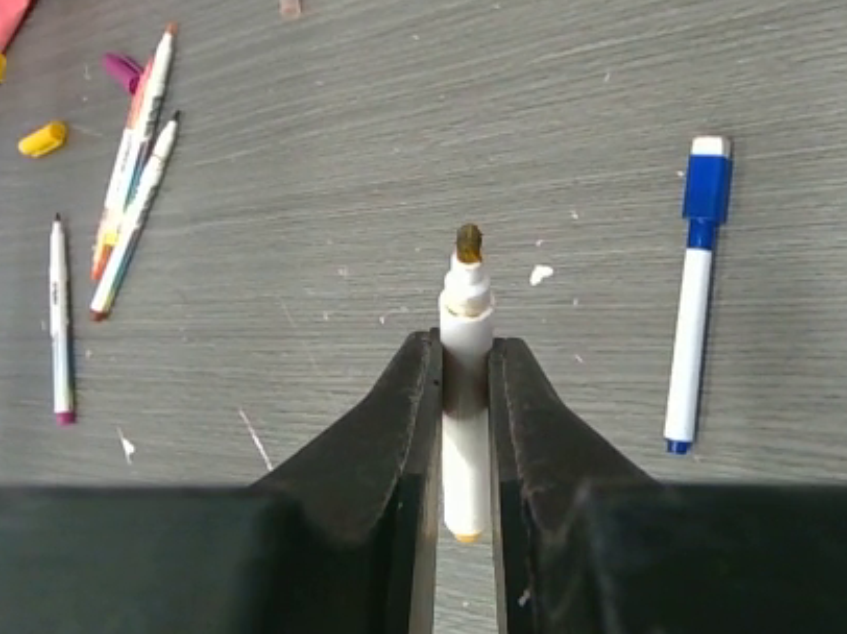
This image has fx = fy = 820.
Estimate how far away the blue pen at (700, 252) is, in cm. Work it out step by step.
Physical span ≈ 11.0 cm
Opposite edges: (678, 454), (713, 137)
Span in the image = √((713 - 678)² + (454 - 137)²) = 319 px
Depth = focal length × physical span / span in the image = 820 × 11.0 / 319 = 28.3 cm
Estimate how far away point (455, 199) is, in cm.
35.6
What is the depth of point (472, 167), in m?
0.353
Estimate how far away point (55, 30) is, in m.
0.560
